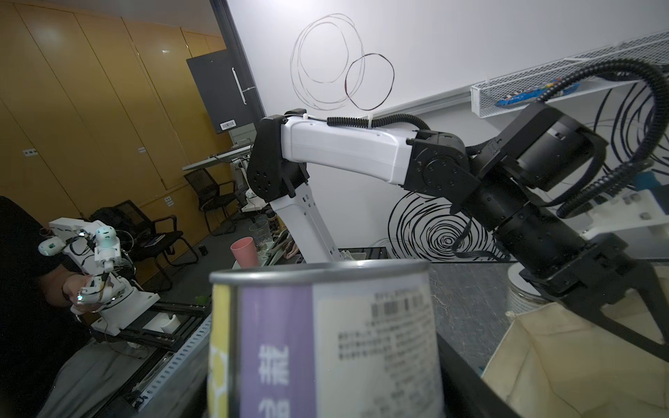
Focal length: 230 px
The spot at pixel 299,142 lies at roughly 32 cm from the camera.
Along the camera's viewing axis, the spot at pixel 601,311 is 20 cm out.
Of the spot at pixel 471,395 and the spot at pixel 469,179, the lower depth value goes to the spot at pixel 471,395.
The seed jar located at 325,344 lies at roughly 6 cm from the camera.
Comparing the spot at pixel 596,199 and the spot at pixel 482,115, the smaller distance from the camera belongs to the spot at pixel 596,199.
The spot at pixel 469,179 and the seed jar located at 325,344 sit about 25 cm from each other.
The spot at pixel 299,142 and the spot at pixel 471,395 are 30 cm apart.
The picture puts the spot at pixel 426,329 at a depth of 7 cm.
